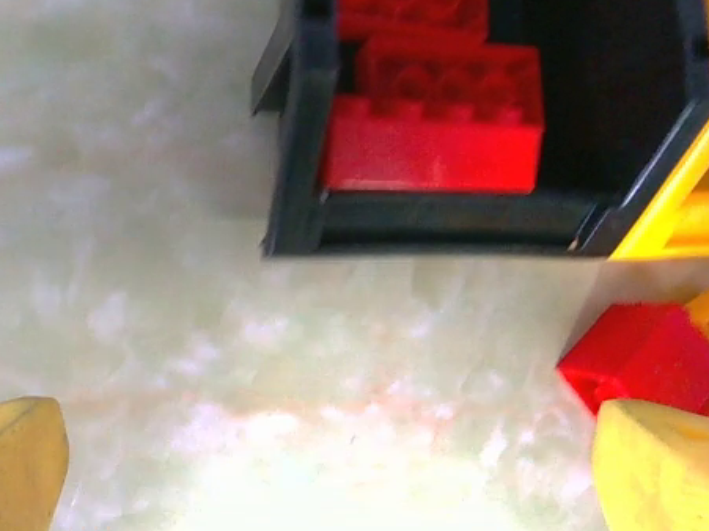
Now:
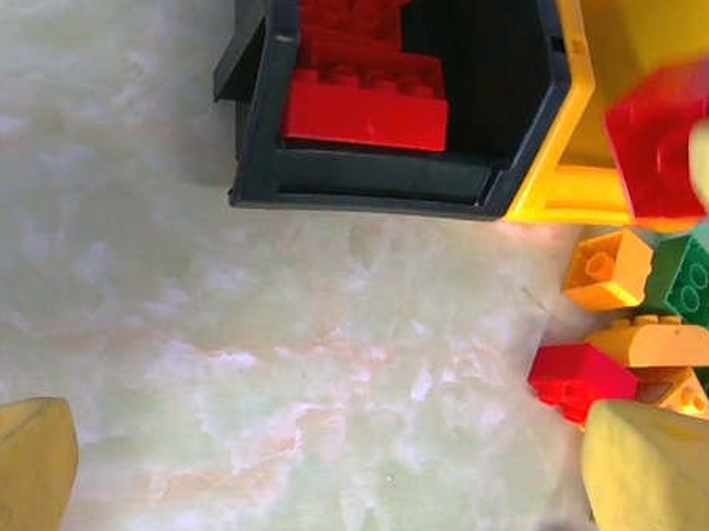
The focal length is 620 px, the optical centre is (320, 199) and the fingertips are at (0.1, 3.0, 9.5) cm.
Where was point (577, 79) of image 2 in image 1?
out of view
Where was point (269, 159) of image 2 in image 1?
[307, 208]
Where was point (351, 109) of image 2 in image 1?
[411, 148]
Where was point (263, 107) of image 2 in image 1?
[295, 155]
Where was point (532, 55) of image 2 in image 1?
[663, 62]
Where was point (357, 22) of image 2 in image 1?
[430, 8]
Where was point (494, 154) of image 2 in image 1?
[601, 187]
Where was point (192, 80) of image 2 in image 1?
[227, 88]
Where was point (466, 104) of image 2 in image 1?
[569, 116]
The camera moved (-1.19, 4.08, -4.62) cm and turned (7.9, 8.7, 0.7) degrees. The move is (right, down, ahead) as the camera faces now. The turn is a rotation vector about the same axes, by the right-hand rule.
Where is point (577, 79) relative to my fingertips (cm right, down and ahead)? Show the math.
Match in image 1: out of view, so can't triangulate
Depth by eye ≈ 23.6 cm
Right of the camera = (x - centre x) × depth / focal length = (577 - 320) × 23.6 / 620 = 9.8 cm
Down from the camera = (y - centre y) × depth / focal length = (79 - 199) × 23.6 / 620 = -4.6 cm
From the fingertips = (right, down, depth) - fingertips = (9.8, -4.6, 23.6) - (0.1, 3.0, 9.5) = (9.7, -7.6, 14.1) cm
Between the fingers? no
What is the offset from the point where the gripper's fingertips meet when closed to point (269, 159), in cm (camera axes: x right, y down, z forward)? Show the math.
Match in image 1: (307, 208)
Lens distortion: small
Corrected for the turn = (307, 208) rotated by (-7.9, -8.7, -0.7) degrees = (212, 296)
Shift in y = 296 - 159 = 137 px
Pixels from centre = 296 - 199 = 97 px
Depth = (focal length × move down - pixels from centre × move ahead) / shift = (620 × 4.08 - 97 × (-4.62)) / 137 = (2529.6 - (-448.14)) / 137 = 2977.74 / 137 = 21.7 cm
Right of the camera = (x - centre x) × depth / focal length = (269 - 320) × 21.7 / 620 = -1.8 cm
Down from the camera = (y - centre y) × depth / focal length = (159 - 199) × 21.7 / 620 = -1.4 cm
From the fingertips = (right, down, depth) - fingertips = (-1.8, -1.4, 21.7) - (0.1, 3.0, 9.5) = (-1.9, -4.4, 12.2) cm
Between the fingers? no
